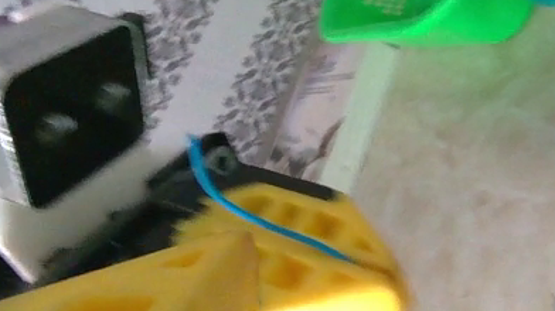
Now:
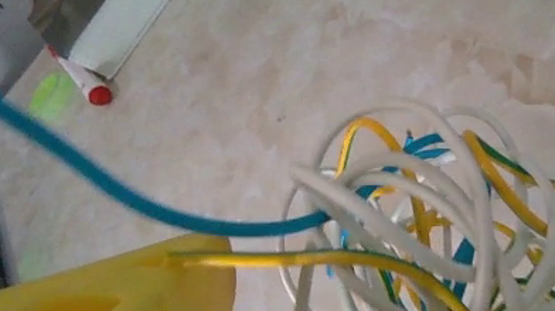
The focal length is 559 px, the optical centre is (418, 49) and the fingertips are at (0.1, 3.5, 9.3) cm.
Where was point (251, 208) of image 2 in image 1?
out of view
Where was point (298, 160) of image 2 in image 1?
out of view
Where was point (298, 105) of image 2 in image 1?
[475, 281]
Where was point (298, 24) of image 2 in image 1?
[456, 214]
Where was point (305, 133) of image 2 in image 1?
[489, 304]
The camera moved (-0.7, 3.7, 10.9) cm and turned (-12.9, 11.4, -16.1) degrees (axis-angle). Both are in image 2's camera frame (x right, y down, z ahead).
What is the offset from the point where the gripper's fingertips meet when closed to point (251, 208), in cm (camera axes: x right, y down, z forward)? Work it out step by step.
In image 1: out of view, so can't triangulate
Estimated depth ≈ 28.7 cm
Right of the camera = (x - centre x) * depth / focal length = (251 - 418) * 28.7 / 559 = -8.6 cm
Down from the camera = (y - centre y) * depth / focal length = (208 - 49) * 28.7 / 559 = 8.2 cm
Offset = (right, down, depth) - fingertips = (-8.6, 8.2, 28.7) - (0.1, 3.5, 9.3) = (-8.7, 4.7, 19.4) cm
Is that point where the fingertips would close? no
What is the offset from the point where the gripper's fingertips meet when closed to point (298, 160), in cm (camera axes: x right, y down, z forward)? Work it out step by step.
In image 1: out of view, so can't triangulate
Estimated depth ≈ 28.6 cm
Right of the camera = (x - centre x) * depth / focal length = (298 - 418) * 28.6 / 559 = -6.1 cm
Down from the camera = (y - centre y) * depth / focal length = (160 - 49) * 28.6 / 559 = 5.7 cm
Offset = (right, down, depth) - fingertips = (-6.1, 5.7, 28.6) - (0.1, 3.5, 9.3) = (-6.2, 2.2, 19.3) cm
Is that point where the fingertips would close? no
